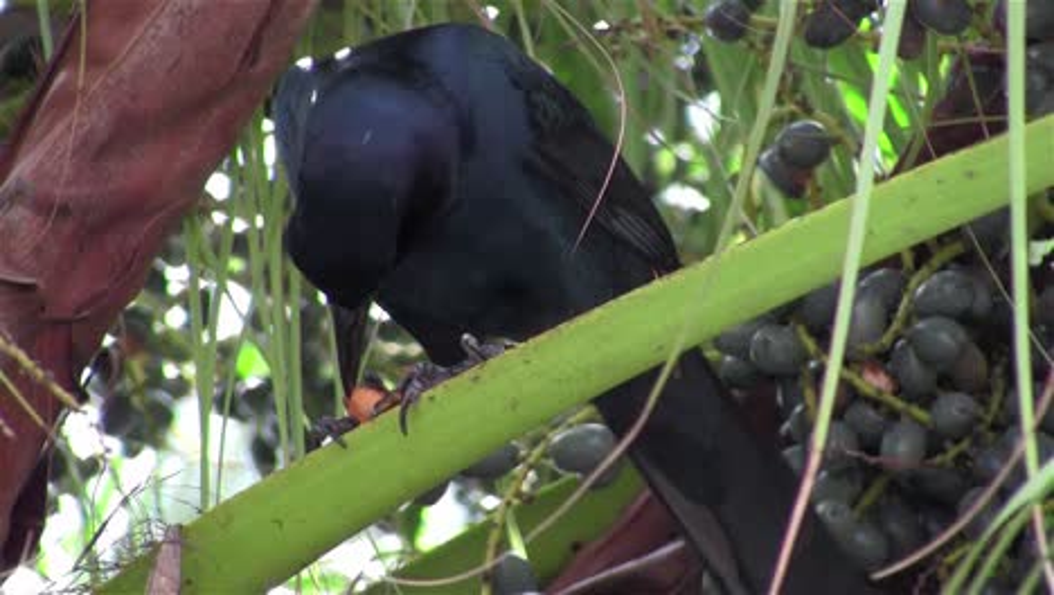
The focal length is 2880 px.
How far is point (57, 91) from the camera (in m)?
1.01
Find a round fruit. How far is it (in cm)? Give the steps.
Pixel: (938, 341)
Opposite edges: (910, 330), (960, 350)
Size in pixels = sqrt((960 - 910)**2 + (350 - 330)**2) = 54 px
Physical size ~ 1.9 cm
Depth = focal length * physical size / size in pixels = 2880 * 1.9 / 54 = 101.3 cm
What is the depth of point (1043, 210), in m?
1.04
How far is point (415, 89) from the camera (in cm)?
127.3
